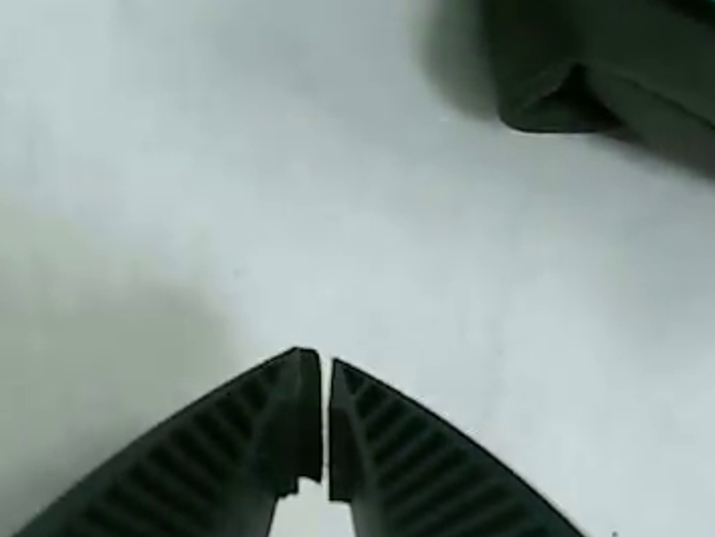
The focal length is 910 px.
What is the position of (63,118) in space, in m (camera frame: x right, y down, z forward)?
(-0.046, -0.024, 0.143)

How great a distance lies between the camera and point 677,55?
146 mm

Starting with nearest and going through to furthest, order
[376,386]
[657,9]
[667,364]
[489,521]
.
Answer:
1. [489,521]
2. [376,386]
3. [657,9]
4. [667,364]

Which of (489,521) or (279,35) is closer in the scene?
(489,521)

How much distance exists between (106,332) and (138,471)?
0.041 meters

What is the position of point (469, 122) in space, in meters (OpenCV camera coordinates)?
(0.021, -0.027, 0.166)

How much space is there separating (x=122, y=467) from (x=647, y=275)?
10.9cm

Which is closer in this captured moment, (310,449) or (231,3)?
(310,449)

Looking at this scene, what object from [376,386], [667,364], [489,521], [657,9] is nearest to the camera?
[489,521]

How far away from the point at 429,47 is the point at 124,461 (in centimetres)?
9.5

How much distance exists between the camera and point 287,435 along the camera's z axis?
12.0 cm

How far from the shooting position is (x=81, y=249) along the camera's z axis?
0.141 metres

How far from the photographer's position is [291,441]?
0.121 meters

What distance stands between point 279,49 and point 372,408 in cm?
6.9

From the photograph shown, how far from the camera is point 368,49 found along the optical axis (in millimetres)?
161

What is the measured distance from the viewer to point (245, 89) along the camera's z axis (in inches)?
6.03

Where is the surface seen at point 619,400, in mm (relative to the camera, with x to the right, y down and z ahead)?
(48, 24, 168)

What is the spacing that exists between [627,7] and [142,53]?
0.078 m

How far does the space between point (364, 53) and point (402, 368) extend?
0.056m

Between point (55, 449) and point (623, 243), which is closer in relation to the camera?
point (55, 449)

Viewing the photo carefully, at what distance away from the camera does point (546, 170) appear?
16.9cm

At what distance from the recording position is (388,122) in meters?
0.160

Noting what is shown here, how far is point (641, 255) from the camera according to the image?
0.174 meters
